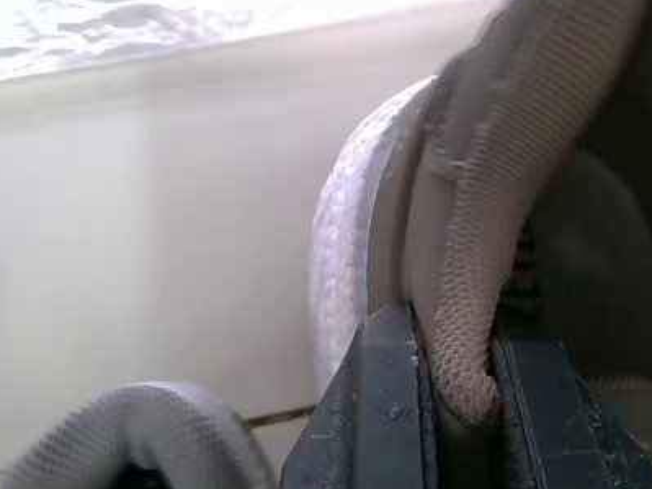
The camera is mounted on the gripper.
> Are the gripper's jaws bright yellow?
No, they're dark.
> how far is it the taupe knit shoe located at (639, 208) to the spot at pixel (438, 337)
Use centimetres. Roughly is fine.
5
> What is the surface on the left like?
It is a smooth, pale, off-white surface.
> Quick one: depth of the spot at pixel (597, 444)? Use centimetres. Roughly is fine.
6
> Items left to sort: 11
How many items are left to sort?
11 items
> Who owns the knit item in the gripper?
The photo can't show who owns it.
